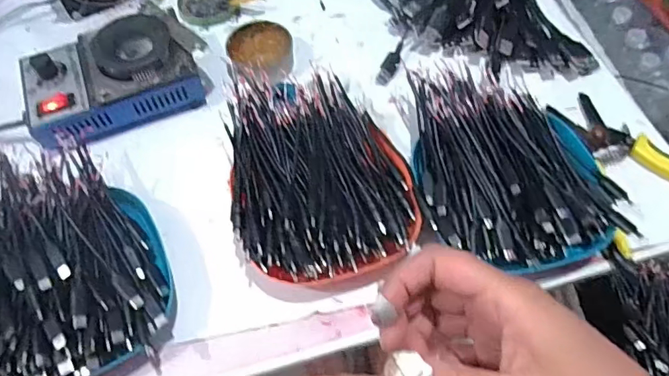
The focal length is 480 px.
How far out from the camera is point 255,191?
355 mm

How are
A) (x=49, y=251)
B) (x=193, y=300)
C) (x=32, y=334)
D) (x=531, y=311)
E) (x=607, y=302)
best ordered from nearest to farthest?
1. (x=531, y=311)
2. (x=32, y=334)
3. (x=49, y=251)
4. (x=193, y=300)
5. (x=607, y=302)

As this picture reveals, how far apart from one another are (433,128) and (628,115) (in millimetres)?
192

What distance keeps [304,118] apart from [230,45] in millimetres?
138

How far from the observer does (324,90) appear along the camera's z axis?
1.342ft

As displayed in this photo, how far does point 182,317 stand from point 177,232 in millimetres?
69

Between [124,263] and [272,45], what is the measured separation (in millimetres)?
249

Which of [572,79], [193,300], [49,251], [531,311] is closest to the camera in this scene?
[531,311]

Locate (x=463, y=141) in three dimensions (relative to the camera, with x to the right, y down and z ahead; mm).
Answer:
(99, -36, 379)

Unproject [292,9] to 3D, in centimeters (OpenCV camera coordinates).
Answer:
(-4.6, -19.4, 51.6)

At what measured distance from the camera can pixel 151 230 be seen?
1.186ft

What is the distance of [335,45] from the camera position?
1.610ft

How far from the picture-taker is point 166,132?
442mm

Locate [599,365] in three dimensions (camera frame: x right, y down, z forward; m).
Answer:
(0.110, 0.074, 0.209)

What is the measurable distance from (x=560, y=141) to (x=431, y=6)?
7.16 inches

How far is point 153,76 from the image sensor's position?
0.416m

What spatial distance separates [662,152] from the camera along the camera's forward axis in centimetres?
41.4

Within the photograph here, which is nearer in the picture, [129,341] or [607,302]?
[129,341]

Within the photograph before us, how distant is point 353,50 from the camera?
48.9 centimetres

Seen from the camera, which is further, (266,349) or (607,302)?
(607,302)

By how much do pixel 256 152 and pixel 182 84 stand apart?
11.4cm

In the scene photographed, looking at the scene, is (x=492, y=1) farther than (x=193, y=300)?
Yes

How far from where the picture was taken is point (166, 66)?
0.420 meters
